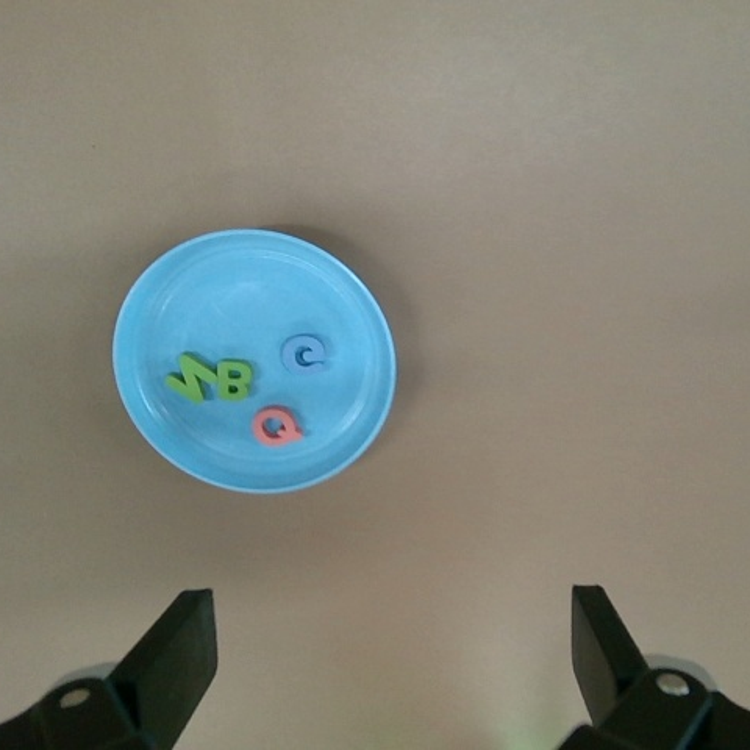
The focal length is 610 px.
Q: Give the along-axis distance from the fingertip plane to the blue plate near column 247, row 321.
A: Close to 28.8 centimeters.
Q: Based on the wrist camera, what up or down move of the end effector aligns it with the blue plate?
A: Shift 6.8 centimeters up to line up.
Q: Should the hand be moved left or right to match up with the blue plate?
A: Should be left.
